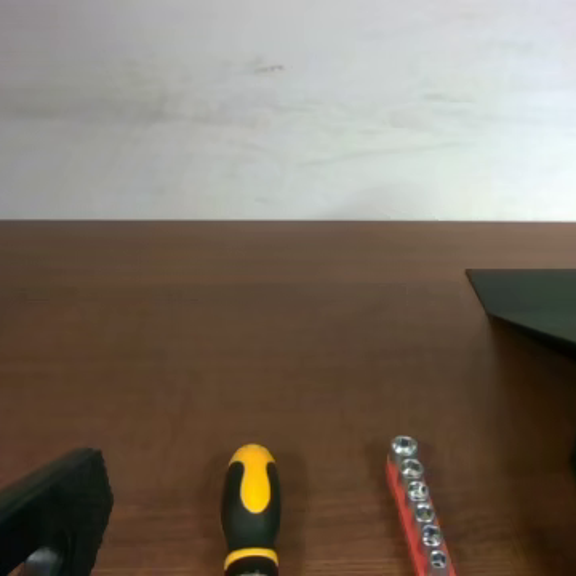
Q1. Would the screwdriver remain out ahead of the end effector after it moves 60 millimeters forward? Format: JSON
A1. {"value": true}

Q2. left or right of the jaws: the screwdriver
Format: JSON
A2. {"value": "left"}

